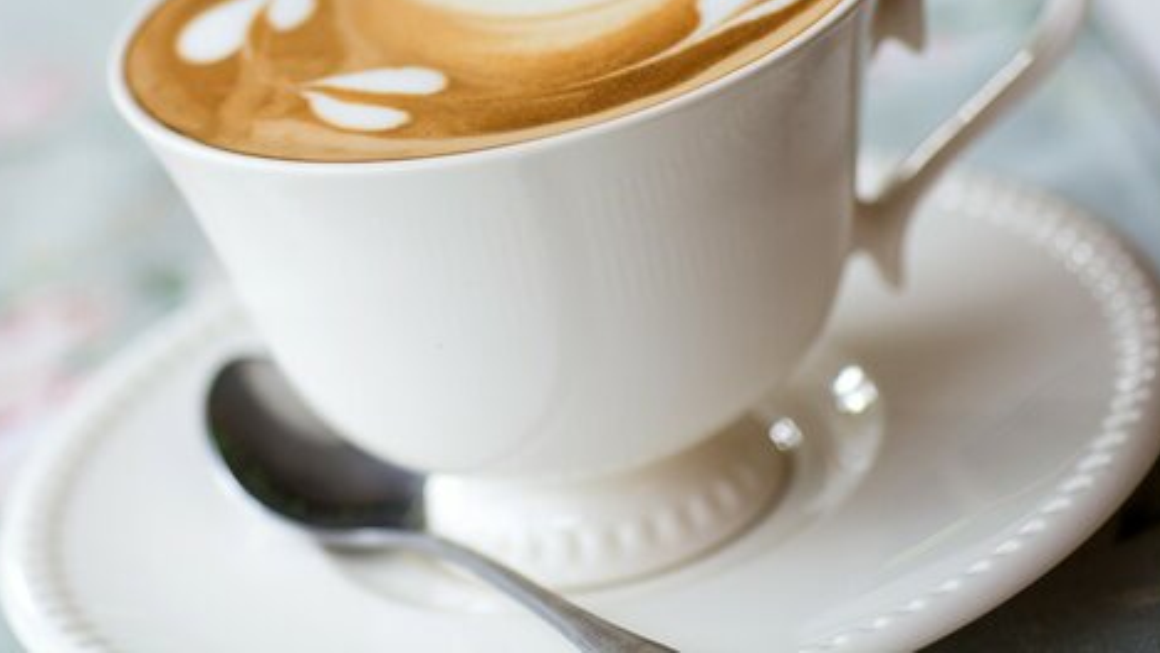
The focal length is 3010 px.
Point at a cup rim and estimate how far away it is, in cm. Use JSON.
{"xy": [545, 139], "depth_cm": 32.6}
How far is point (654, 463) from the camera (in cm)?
37.2
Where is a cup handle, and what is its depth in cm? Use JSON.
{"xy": [1007, 77], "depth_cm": 37.4}
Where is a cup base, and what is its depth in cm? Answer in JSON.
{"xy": [617, 510], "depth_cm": 36.7}
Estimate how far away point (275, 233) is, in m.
0.347
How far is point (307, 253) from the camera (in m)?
0.345
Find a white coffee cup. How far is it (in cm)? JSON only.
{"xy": [602, 265], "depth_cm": 33.9}
